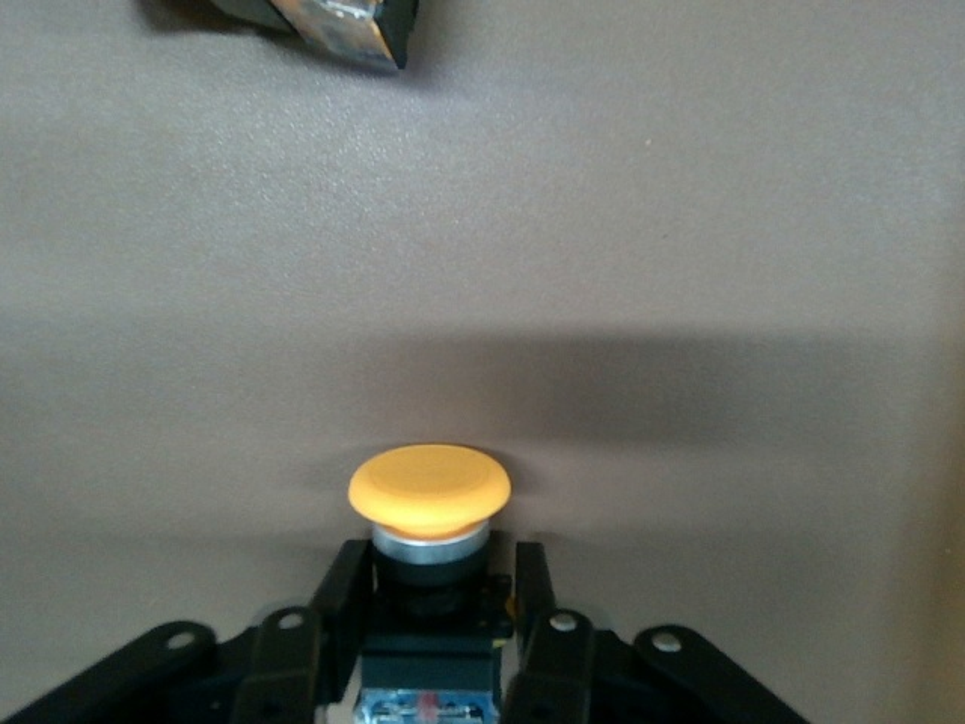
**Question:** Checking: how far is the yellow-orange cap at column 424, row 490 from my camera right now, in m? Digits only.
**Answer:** 0.134

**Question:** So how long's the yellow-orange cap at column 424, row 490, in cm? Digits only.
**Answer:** 3.8

